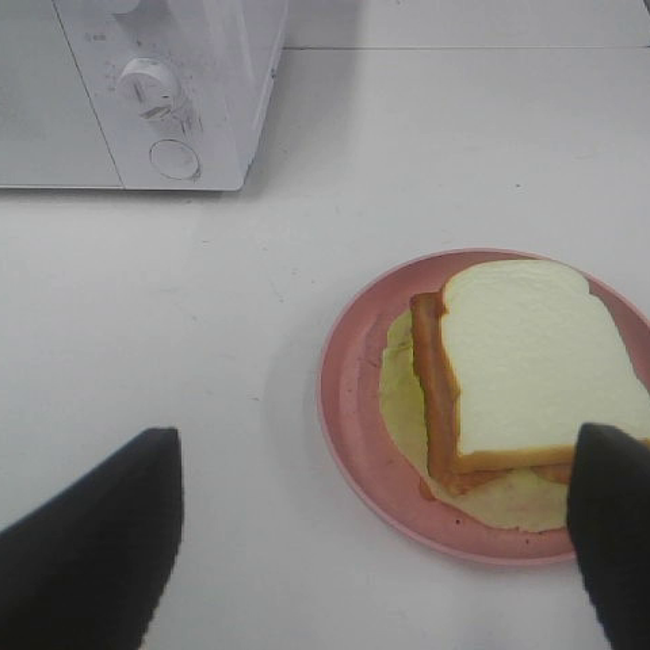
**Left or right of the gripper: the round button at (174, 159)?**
Left

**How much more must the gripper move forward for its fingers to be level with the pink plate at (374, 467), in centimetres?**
About 21.6 centimetres

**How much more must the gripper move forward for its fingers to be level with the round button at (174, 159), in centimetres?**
About 40.6 centimetres

